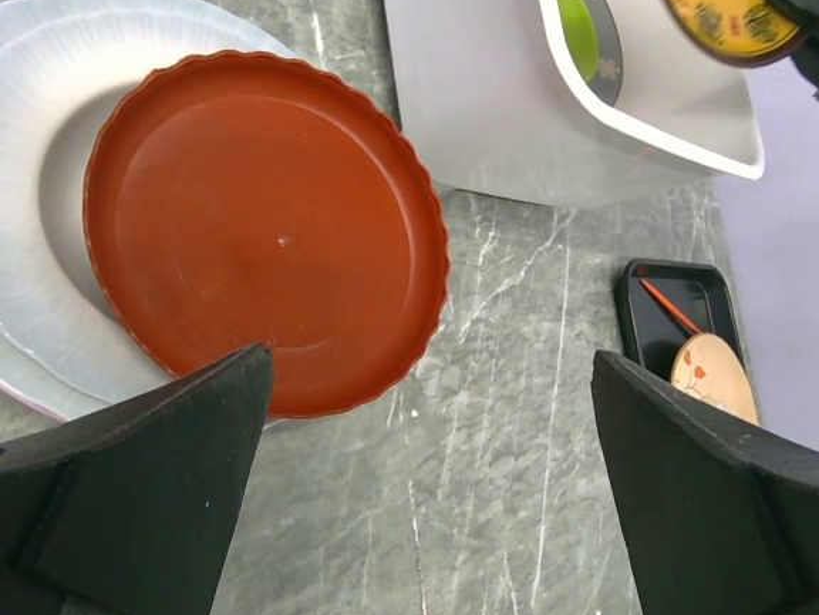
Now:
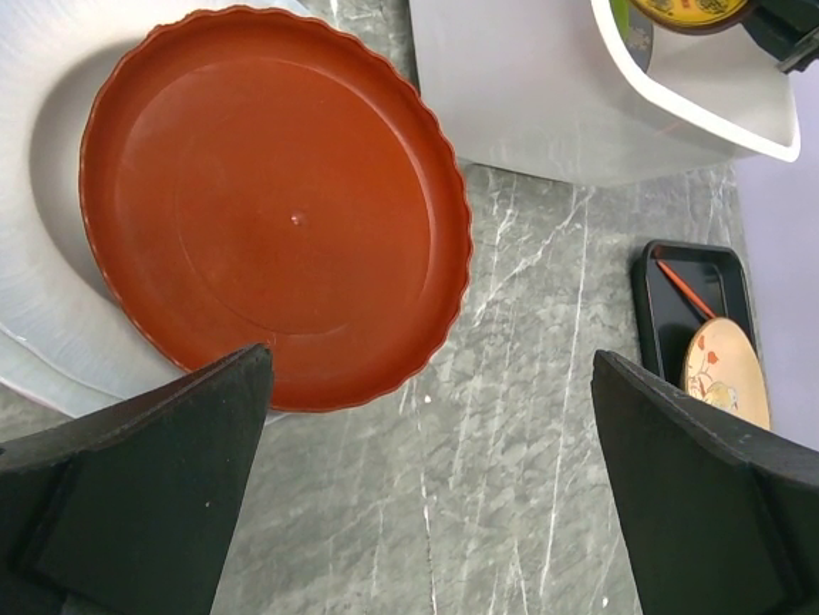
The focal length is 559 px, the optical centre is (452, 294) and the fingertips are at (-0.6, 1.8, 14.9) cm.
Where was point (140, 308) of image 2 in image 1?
[137, 323]
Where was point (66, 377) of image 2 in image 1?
[68, 387]
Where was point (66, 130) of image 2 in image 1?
[71, 165]
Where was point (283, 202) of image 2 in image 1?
[271, 227]
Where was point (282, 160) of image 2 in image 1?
[269, 188]
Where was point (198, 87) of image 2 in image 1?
[191, 124]
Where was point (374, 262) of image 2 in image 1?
[357, 280]
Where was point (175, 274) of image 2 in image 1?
[170, 293]
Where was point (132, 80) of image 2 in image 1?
[131, 119]
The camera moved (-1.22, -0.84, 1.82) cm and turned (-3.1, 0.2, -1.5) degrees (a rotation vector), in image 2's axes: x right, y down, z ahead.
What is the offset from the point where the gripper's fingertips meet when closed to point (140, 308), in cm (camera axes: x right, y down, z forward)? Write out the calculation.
Same point in image 1: (137, 323)
Lens distortion: small
Corrected for the turn = (137, 323) rotated by (3.1, -0.2, 1.5) degrees = (134, 284)
Parallax in y = 284 - 308 = -24 px
Pixels from centre = 284 - 294 = -10 px
Depth = (focal length * move down - pixels from centre * move ahead) / parallax = (559 * (-0.84) - (-10) * 1.82) / (-24) = (-469.56 - (-18.2)) / (-24) = -451.36 / (-24) = 18.8 cm
Right of the camera = (x - centre x) * depth / focal length = (140 - 452) * 18.8 / 559 = -10.5 cm
Down from the camera = (y - centre y) * depth / focal length = (308 - 294) * 18.8 / 559 = 0.5 cm
From the fingertips = (right, down, depth) - fingertips = (-10.5, 0.5, 18.8) - (-0.6, 1.8, 14.9) = (-9.9, -1.3, 3.9) cm
Is that point where the fingertips would close? no
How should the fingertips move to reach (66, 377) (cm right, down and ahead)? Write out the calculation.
Same point in image 1: (68, 387)
Lens distortion: small
Corrected for the turn = (68, 387) rotated by (3.1, -0.2, 1.5) degrees = (66, 346)
Parallax in y = 346 - 377 = -31 px
Pixels from centre = 346 - 294 = 52 px
Depth = (focal length * move down - pixels from centre * move ahead) / parallax = (559 * (-0.84) - 52 * 1.82) / (-31) = (-469.56 - 94.64) / (-31) = -564.2 / (-31) = 18.2 cm
Right of the camera ~ -12.8 cm
Down from the camera ~ 2.8 cm
From the fingertips = (right, down, depth) - fingertips = (-12.8, 2.8, 18.2) - (-0.6, 1.8, 14.9) = (-12.2, 1.0, 3.3) cm
Is that point where the fingertips would close? no
